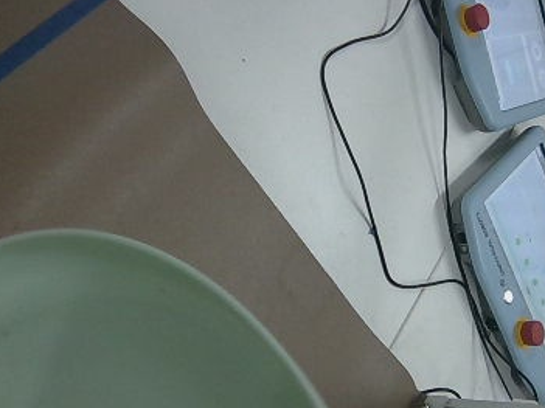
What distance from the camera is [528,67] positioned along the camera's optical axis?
2.853 ft

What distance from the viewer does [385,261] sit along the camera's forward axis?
0.701 metres

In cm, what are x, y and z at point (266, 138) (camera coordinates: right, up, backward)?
(-0.5, 5.5, -62.3)

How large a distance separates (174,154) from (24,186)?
0.091m

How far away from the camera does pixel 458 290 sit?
2.523 ft

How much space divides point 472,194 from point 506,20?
234 mm

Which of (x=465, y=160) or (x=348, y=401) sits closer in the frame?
(x=348, y=401)

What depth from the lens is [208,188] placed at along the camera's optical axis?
44.6cm

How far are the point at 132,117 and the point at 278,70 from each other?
24.6cm

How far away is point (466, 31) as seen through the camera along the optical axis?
2.568ft

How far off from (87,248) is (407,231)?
0.545 m

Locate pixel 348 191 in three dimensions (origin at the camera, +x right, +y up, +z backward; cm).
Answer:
(7.2, 1.2, -68.0)

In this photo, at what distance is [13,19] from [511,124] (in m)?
0.602

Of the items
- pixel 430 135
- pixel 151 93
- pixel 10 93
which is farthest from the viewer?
pixel 430 135

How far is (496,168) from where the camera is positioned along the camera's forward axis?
2.610 ft

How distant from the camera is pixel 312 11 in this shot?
680mm

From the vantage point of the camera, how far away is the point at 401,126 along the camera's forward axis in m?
0.742

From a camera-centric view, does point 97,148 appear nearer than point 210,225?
Yes

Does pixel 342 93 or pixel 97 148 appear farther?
pixel 342 93

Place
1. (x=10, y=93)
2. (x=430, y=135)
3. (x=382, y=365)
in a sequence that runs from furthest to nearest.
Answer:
(x=430, y=135)
(x=382, y=365)
(x=10, y=93)

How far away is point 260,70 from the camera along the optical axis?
628 millimetres

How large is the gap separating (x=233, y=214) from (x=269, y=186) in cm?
16.6

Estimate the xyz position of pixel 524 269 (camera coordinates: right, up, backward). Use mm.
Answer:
(289, -75, -808)
